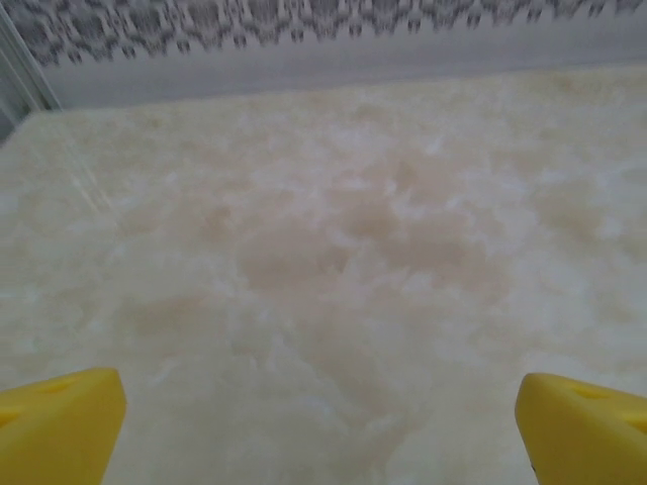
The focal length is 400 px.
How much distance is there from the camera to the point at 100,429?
0.09 metres

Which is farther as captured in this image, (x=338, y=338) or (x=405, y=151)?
(x=405, y=151)

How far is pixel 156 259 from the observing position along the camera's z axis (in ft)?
0.88

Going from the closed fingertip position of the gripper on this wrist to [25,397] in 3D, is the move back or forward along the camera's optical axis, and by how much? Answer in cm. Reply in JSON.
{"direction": "back", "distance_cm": 1.9}

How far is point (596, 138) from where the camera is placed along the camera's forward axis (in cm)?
31.7

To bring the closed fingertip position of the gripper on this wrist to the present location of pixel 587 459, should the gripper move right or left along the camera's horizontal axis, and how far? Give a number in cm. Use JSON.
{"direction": "right", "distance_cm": 4.8}

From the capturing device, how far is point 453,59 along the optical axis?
16.36 inches

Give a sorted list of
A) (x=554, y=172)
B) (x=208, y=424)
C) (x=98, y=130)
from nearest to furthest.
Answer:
(x=208, y=424), (x=554, y=172), (x=98, y=130)

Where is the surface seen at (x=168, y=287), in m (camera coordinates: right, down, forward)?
(-0.095, 0.026, 0.253)

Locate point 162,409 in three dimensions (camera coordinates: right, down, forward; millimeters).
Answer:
(-78, 83, 200)

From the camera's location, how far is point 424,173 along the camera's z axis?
307 mm

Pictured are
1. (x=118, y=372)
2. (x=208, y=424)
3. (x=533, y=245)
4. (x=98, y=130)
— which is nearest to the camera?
(x=208, y=424)

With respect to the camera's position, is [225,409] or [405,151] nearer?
[225,409]

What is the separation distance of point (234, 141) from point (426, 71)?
0.726ft

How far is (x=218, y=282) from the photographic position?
25.2 centimetres

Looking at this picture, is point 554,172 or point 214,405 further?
point 554,172

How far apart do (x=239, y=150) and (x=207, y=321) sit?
0.17 m

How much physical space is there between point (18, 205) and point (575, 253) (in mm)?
414

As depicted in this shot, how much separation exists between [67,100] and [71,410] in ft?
1.48

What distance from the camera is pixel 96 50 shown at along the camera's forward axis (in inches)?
15.39

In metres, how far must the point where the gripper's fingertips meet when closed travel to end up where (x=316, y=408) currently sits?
0.11

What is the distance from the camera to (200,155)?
34.9 centimetres

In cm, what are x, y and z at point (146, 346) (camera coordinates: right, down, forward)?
(-9.7, 5.7, 22.5)

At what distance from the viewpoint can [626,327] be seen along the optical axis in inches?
8.19

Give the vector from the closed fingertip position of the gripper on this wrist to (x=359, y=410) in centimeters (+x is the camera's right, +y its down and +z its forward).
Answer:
(2.0, 4.5, 9.8)

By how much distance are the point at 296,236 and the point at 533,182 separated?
17.8cm

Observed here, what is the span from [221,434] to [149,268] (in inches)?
4.96
